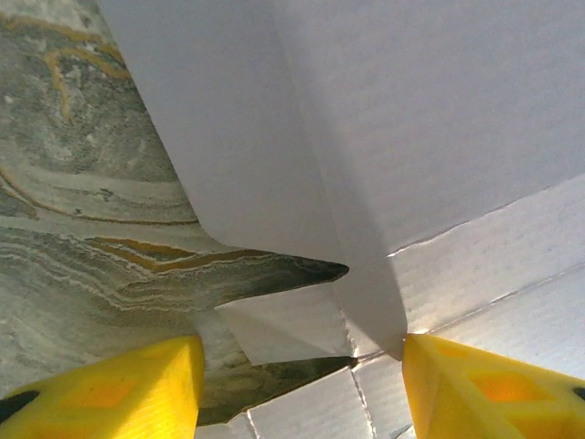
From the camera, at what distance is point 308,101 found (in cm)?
7.2

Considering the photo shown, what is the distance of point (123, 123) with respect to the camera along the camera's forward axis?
68mm

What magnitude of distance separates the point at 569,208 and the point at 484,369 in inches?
2.29

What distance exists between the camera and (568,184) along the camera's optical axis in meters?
0.095

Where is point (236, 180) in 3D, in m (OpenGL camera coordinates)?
(-0.013, 0.008, -0.075)

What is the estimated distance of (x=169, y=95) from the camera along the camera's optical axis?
0.066m

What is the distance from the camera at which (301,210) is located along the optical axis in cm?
8.1

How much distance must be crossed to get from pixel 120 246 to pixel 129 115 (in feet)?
0.092

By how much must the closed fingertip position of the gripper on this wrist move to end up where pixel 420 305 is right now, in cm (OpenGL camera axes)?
(3.3, 1.1, -0.7)

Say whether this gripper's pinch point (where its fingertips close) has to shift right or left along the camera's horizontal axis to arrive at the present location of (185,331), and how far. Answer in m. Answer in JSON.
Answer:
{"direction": "left", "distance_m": 0.029}

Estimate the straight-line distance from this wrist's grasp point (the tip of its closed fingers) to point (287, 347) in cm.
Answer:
0.6

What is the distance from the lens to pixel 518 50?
7.8 centimetres

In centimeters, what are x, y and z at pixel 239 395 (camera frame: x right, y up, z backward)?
(-1.6, -5.1, -10.3)

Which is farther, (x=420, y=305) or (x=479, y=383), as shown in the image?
(x=420, y=305)

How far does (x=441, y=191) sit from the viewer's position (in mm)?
87

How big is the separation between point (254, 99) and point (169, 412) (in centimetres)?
6.4

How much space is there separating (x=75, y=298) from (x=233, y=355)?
4.1 cm

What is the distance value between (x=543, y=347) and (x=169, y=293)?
120mm

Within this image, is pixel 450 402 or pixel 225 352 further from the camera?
pixel 225 352

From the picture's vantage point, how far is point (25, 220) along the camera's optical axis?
0.070 meters

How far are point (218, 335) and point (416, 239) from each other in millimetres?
56

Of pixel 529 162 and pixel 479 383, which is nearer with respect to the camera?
pixel 479 383

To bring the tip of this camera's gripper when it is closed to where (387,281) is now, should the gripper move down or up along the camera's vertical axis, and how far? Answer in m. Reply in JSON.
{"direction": "up", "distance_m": 0.019}

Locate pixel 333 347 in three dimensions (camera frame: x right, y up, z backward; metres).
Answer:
(0.010, -0.036, -0.100)

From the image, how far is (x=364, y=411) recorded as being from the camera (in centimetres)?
11.3
